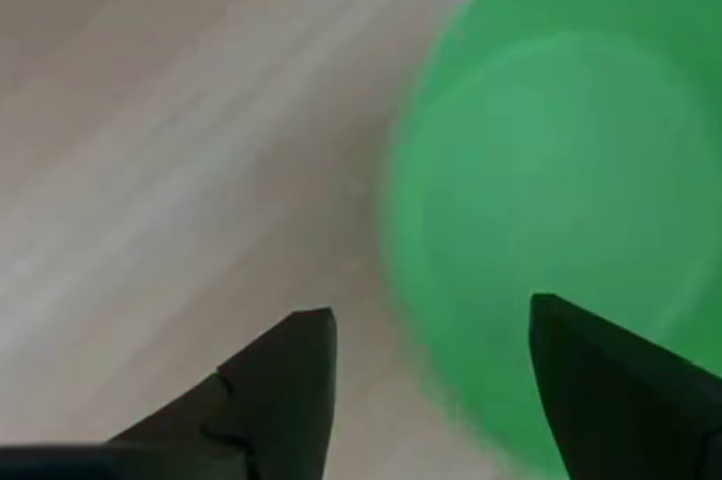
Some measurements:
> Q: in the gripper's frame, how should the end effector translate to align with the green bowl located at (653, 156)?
Shift 6.4 cm to the right and 1.8 cm up.
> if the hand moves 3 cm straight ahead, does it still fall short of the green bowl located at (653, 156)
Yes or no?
yes
